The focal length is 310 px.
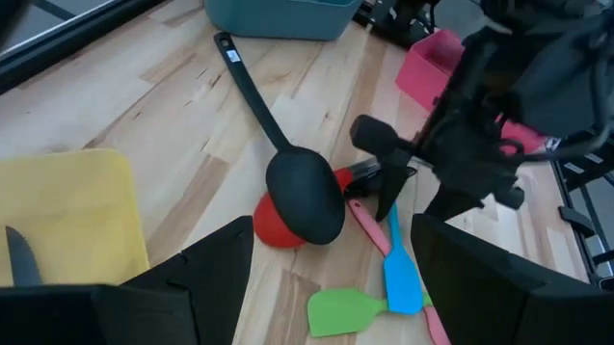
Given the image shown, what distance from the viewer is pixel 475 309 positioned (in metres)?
0.073

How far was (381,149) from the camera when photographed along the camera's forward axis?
0.309 m

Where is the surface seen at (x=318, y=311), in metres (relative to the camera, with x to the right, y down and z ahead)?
(0.010, 0.124, 0.276)

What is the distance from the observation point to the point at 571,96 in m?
0.238

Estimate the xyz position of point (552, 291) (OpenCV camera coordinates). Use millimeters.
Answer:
(46, 22, 57)

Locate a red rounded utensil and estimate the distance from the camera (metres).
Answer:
[278,221], 0.291 metres

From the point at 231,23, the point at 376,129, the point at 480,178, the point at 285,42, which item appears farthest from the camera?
the point at 285,42

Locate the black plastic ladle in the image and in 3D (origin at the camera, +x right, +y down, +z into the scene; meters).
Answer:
[291,182], at (-0.014, 0.010, 0.293)

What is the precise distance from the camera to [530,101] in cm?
24.3

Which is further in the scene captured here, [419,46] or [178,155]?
[419,46]

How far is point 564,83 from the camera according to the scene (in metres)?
0.237

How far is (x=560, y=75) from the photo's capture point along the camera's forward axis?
23.6cm

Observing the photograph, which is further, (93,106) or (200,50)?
(200,50)

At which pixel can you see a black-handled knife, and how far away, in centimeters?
(21, 259), 22.4 centimeters

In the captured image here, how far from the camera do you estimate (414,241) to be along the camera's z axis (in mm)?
104

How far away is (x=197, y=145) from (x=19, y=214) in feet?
0.519

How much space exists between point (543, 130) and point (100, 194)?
1.201ft

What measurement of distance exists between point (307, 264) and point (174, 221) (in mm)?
132

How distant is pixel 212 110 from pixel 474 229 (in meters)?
0.370

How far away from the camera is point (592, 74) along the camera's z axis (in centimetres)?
23.2
